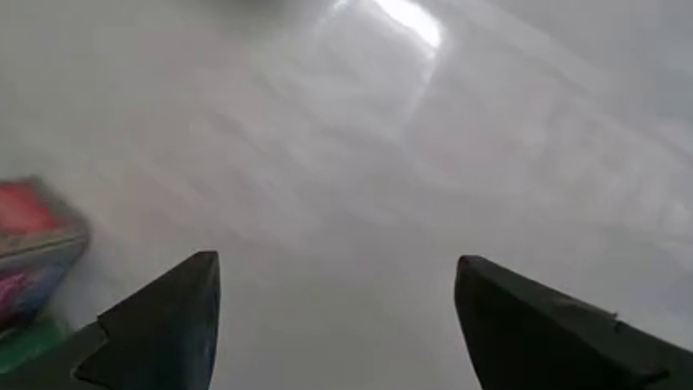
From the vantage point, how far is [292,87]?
0.235 meters

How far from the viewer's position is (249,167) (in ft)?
0.777

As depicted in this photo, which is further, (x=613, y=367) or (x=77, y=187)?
(x=77, y=187)

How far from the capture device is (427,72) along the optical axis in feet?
0.765

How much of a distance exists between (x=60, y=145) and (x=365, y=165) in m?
0.141

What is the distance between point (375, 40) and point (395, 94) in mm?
25

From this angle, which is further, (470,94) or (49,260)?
(470,94)

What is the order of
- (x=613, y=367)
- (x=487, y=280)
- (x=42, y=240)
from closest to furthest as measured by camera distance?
(x=613, y=367) < (x=487, y=280) < (x=42, y=240)

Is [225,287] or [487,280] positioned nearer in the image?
[487,280]

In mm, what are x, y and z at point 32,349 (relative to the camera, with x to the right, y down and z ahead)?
(-127, 63, 207)

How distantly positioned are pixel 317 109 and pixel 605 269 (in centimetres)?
13.8

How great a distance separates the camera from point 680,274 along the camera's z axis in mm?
236

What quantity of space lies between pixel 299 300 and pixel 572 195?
124 mm

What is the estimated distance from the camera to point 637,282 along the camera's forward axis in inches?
9.30

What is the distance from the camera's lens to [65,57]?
0.236 m

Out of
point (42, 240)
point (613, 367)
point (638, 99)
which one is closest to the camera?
point (613, 367)

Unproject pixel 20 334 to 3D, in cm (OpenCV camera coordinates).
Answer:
(-13.5, 5.8, 21.1)

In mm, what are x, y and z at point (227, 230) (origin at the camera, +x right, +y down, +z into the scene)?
(-54, 16, 238)

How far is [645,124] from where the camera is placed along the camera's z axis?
0.233 meters

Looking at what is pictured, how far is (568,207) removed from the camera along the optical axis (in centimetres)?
23.5

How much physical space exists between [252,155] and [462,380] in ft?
0.437

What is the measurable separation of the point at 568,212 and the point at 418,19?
4.04 inches

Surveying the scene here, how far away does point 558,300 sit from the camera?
87mm
